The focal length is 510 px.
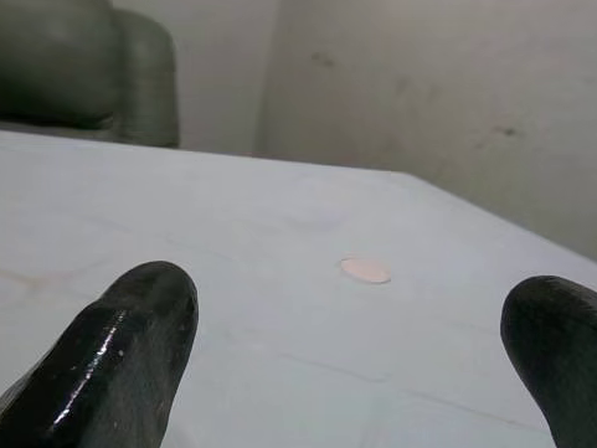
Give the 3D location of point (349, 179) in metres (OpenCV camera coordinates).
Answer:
(0.084, -0.072, 0.825)

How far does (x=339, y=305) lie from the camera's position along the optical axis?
410 millimetres

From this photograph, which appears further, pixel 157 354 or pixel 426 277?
pixel 426 277

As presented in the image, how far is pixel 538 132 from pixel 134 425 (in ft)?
3.268

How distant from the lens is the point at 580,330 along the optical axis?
7.7 centimetres

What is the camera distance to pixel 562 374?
8.1 cm

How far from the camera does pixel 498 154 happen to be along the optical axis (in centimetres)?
98.9

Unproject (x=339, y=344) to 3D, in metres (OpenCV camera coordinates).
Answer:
(0.029, 0.085, 0.354)

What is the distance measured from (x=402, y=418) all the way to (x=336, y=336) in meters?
0.086

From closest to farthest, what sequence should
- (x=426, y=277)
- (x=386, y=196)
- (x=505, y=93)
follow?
1. (x=426, y=277)
2. (x=386, y=196)
3. (x=505, y=93)

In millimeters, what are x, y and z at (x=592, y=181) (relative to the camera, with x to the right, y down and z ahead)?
(512, -73, 864)

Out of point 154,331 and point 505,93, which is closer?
point 154,331

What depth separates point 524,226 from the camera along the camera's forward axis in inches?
37.07

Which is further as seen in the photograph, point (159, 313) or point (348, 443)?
point (348, 443)

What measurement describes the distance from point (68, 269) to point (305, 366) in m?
0.188

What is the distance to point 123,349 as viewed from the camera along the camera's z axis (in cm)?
6.8

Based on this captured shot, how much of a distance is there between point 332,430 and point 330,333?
10.2 centimetres

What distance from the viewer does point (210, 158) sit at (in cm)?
80.4

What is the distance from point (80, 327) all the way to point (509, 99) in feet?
3.392

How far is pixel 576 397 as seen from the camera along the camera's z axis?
0.077 meters

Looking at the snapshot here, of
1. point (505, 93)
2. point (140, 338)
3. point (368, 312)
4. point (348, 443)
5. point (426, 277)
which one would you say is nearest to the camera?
point (140, 338)

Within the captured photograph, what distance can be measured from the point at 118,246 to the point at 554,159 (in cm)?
79.0

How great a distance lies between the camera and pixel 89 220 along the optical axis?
0.464 m
